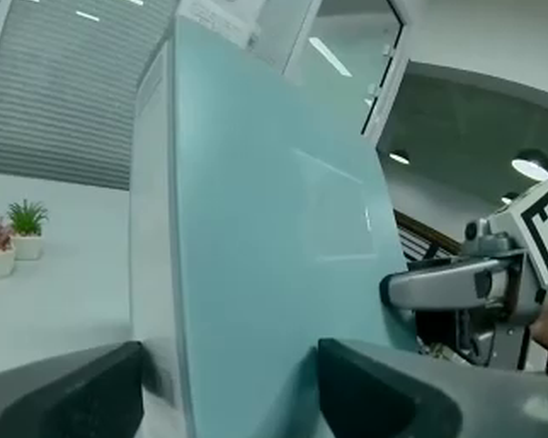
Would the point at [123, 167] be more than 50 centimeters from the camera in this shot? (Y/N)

Y

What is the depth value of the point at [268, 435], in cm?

I'd say 7.1 centimeters.

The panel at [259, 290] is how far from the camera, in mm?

About 85 millimeters from the camera.

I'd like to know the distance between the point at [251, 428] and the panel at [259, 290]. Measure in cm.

roughly 4.5 centimeters

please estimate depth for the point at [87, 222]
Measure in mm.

The point at [87, 222] sits about 448 millimeters away.

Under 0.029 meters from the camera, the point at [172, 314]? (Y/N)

N

